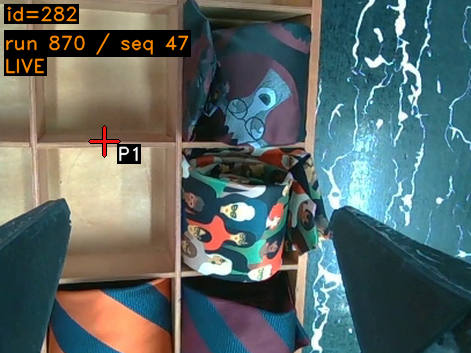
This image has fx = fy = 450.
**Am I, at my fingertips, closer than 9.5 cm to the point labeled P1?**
no

